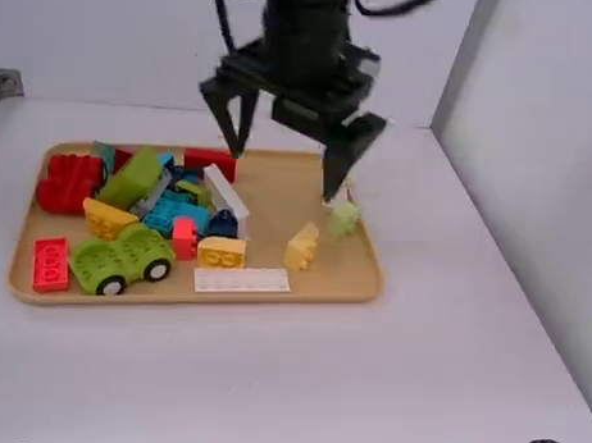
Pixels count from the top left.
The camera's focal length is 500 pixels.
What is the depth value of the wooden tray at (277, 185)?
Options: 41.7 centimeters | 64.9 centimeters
64.9 centimeters
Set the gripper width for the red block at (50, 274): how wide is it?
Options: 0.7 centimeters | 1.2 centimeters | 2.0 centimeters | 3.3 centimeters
3.3 centimeters
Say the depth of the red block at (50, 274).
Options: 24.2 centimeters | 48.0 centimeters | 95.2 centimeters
48.0 centimeters
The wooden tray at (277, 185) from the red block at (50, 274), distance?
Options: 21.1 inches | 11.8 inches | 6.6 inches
11.8 inches
